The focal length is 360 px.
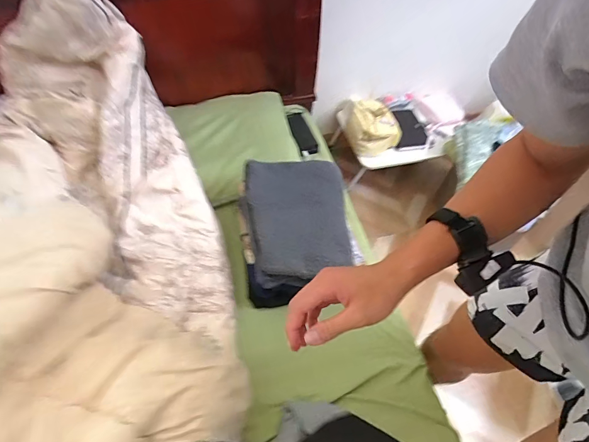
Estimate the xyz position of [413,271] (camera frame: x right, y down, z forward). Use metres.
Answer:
(0.135, 0.058, 0.413)

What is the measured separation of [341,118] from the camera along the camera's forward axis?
181.8cm

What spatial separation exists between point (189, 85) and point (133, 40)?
313 mm

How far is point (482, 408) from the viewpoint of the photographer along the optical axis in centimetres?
122.0

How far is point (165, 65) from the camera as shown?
47.36 inches

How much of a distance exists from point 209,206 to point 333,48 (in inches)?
29.83

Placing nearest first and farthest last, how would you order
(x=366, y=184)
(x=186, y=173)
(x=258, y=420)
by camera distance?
(x=258, y=420)
(x=186, y=173)
(x=366, y=184)

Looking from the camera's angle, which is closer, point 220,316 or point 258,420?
point 258,420

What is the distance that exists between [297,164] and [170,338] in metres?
0.525

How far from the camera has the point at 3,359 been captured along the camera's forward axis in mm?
578

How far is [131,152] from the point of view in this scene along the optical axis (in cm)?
95.5

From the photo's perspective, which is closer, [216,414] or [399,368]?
[216,414]

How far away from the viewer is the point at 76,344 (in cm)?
65.6

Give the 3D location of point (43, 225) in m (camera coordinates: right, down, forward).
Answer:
(-0.497, 0.009, 0.719)

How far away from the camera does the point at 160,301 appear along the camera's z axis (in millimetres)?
829

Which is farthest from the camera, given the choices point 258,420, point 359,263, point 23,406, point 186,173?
point 186,173

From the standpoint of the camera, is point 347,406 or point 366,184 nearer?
point 347,406

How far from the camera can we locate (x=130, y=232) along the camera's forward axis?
0.905m

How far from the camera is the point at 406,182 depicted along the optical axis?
1.808 m

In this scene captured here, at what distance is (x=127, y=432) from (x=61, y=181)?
2.268 ft

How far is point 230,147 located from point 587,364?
3.264ft

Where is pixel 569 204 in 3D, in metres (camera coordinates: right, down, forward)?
(0.316, -0.019, 0.416)

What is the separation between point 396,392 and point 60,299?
71.0 centimetres
